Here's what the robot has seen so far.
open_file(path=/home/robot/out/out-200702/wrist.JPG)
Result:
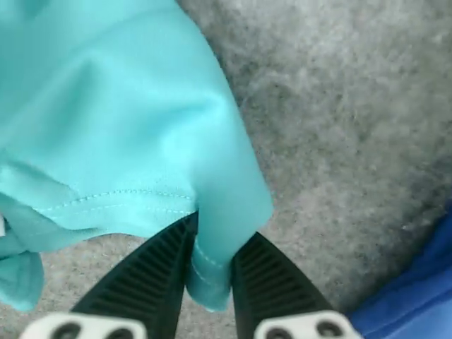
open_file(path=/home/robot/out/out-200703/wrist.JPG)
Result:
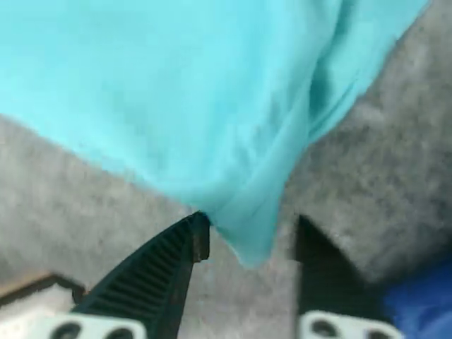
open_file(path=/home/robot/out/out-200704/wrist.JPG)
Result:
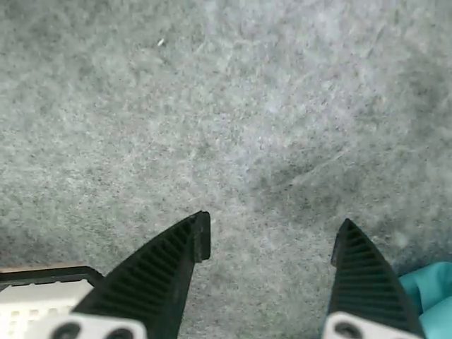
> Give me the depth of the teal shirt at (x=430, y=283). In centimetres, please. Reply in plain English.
Judging by eye, the teal shirt at (x=430, y=283) is 16.8 centimetres from the camera.
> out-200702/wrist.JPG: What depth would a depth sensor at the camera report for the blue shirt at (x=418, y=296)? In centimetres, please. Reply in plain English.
The camera sees the blue shirt at (x=418, y=296) at a depth of 14.6 centimetres.
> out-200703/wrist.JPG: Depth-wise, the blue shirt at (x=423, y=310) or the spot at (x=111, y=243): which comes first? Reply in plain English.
Comparing the blue shirt at (x=423, y=310) with the spot at (x=111, y=243), the nearer to the camera is the blue shirt at (x=423, y=310).
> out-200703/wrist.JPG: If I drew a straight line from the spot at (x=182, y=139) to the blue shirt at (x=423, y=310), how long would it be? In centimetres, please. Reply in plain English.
The estimated distance from the blue shirt at (x=423, y=310) to the spot at (x=182, y=139) is 12.1 centimetres.
